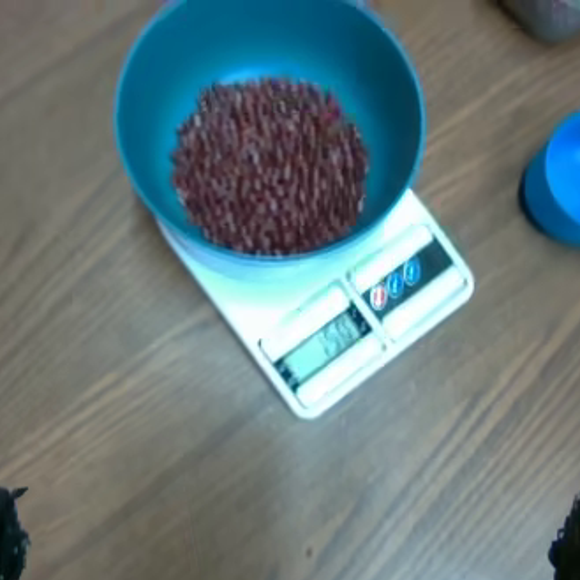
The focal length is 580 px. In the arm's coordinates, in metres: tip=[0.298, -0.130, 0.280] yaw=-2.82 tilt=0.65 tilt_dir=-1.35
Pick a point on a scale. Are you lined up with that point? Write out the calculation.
Scale: at (325, 314)
Going straight down, the gripper lands at: (267, 451)
Offset right in the image ≈ 0.035 m
Offset up in the image ≈ 0.089 m
Image right, in the arm's axes = (cos(yaw), sin(yaw)) = (cos(-2.82), sin(-2.82)) = (-0.949, -0.316)
Image up, in the arm's axes = (-sin(yaw), cos(yaw)) = (0.316, -0.949)
Move = offset right * image right + offset up * image up = 0.035 * (-0.949, -0.316) + 0.089 * (0.316, -0.949) = (-0.005, -0.096) m
Target = tip + move = (0.298, -0.130) + (-0.005, -0.096) = (0.293, -0.226) m
Length of the move = sqrt((-0.005)^2 + (-0.096)^2) = 0.096 m
Lined up (within 0.02 m)? 0.096 >= 0.02, so no
